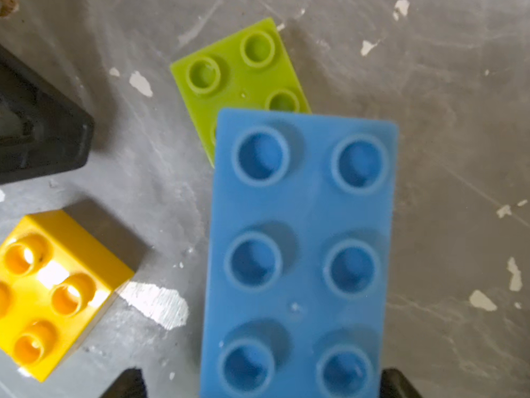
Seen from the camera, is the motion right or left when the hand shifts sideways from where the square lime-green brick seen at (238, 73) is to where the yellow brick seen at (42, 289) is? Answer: left
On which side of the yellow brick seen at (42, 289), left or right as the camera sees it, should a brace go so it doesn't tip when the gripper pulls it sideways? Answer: right
